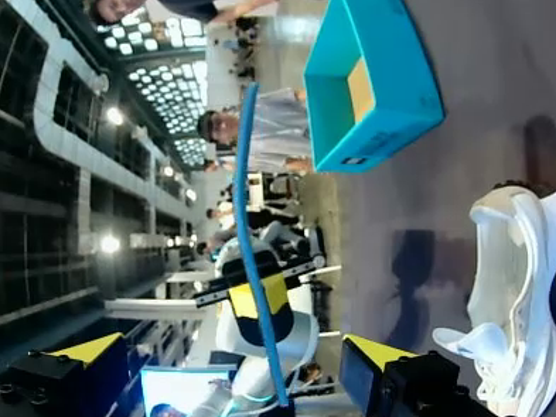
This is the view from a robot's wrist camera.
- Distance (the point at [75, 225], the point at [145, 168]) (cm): 241
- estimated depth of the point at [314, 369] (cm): 351
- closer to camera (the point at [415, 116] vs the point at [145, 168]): point at [415, 116]
